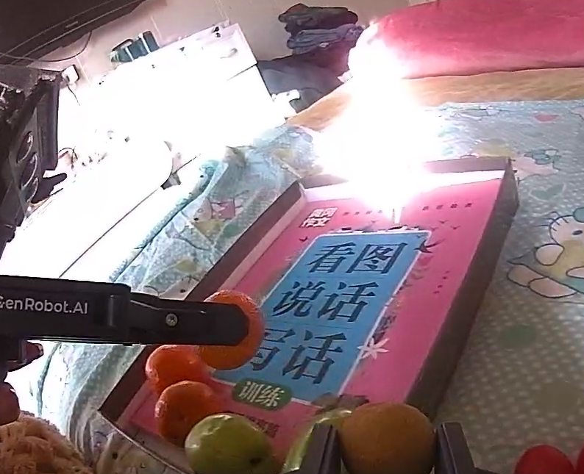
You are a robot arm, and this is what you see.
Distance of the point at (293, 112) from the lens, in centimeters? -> Roughly 175.3 cm.
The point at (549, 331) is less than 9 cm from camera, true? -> No.
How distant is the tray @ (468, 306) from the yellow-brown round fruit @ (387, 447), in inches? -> Roughly 6.1 in.
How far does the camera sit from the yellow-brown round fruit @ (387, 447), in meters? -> Roughly 0.097 m.
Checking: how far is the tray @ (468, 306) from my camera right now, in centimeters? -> Roughly 23.3 cm.
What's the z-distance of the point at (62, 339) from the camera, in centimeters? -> Roughly 13.4 cm.
